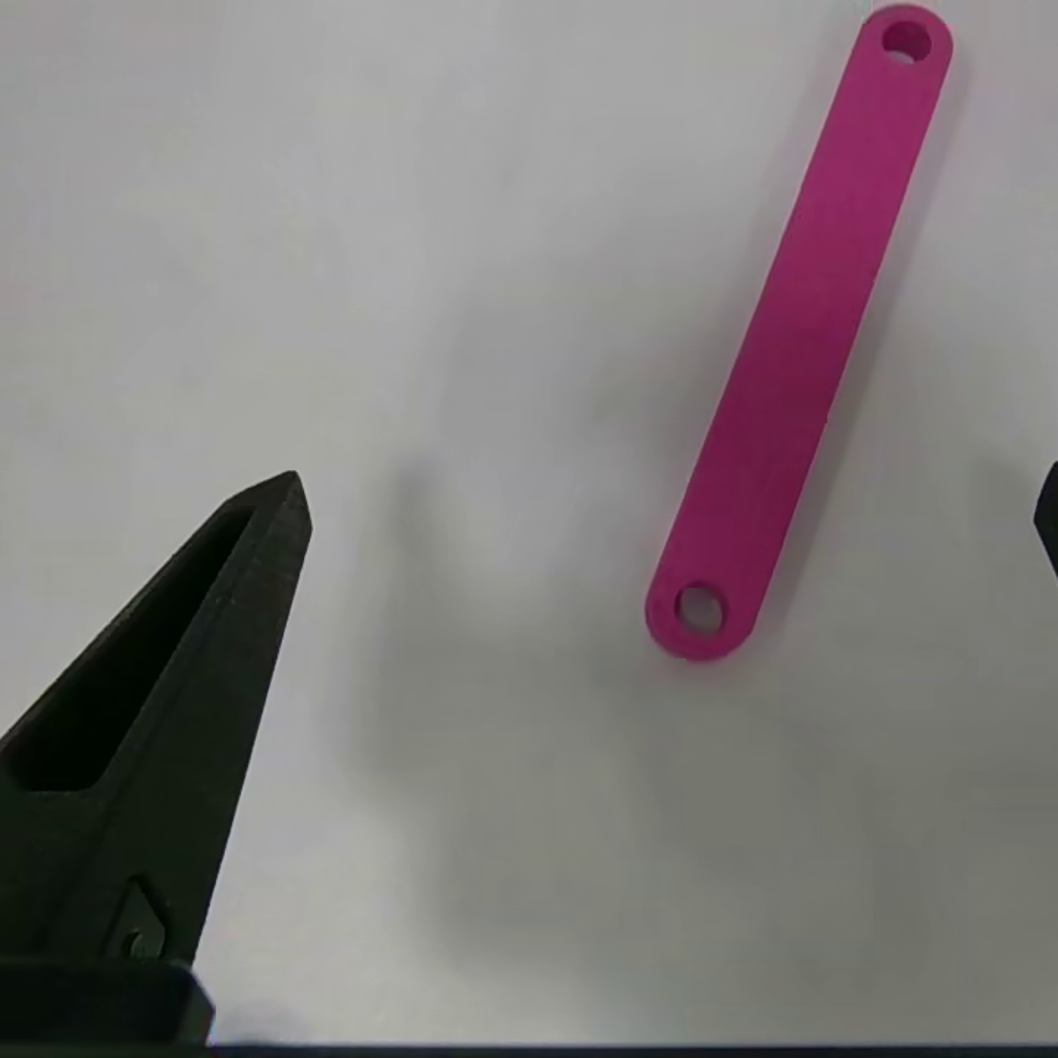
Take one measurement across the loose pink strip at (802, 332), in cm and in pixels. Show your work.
True size ≈ 1.8 cm
Edges: (753, 314), (852, 351)
Apparent size = √((852 − 753)² + (351 − 314)²) = 106 px
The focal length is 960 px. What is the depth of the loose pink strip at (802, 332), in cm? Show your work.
Depth = focal length × true size ÷ apparent size = 960 × 1.8 ÷ 106 = 16.3 cm
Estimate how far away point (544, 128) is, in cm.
18.5
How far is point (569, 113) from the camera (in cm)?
18.5
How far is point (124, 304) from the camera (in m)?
0.178
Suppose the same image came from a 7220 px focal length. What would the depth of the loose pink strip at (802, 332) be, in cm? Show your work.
Depth = focal length × true size ÷ apparent size = 7220 × 1.8 ÷ 106 = 122.6 cm
